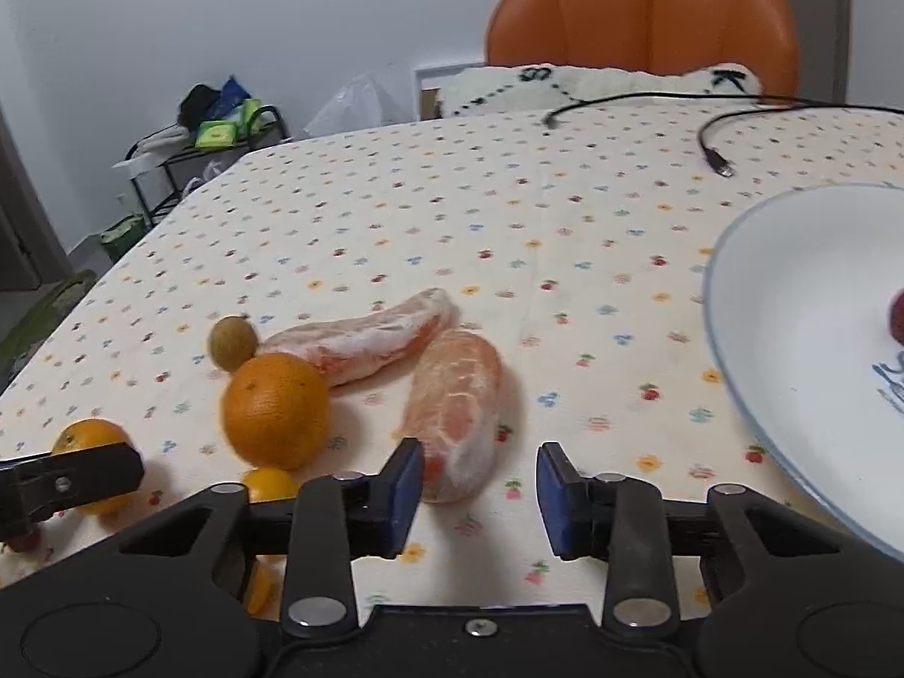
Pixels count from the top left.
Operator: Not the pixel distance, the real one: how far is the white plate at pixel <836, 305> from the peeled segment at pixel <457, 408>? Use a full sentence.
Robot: distance from the white plate at pixel <836, 305> to the peeled segment at pixel <457, 408> is roughly 16.0 cm
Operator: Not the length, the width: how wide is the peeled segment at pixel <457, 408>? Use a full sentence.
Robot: From the image, the width of the peeled segment at pixel <457, 408> is estimated at 3.2 cm.
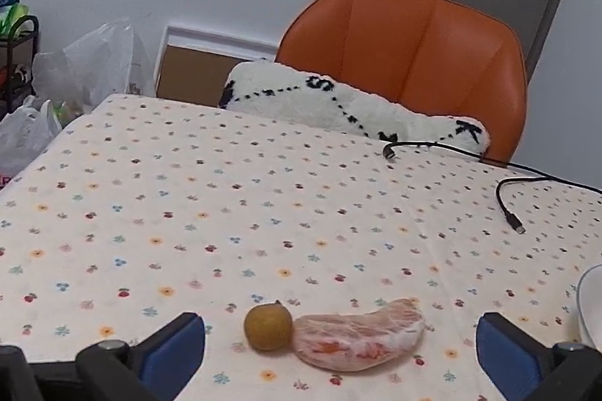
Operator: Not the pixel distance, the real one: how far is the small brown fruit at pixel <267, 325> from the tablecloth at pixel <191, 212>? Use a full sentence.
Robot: distance from the small brown fruit at pixel <267, 325> to the tablecloth at pixel <191, 212> is roughly 13.1 cm
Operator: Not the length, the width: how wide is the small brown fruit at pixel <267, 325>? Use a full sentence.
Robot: From the image, the width of the small brown fruit at pixel <267, 325> is estimated at 2.6 cm.
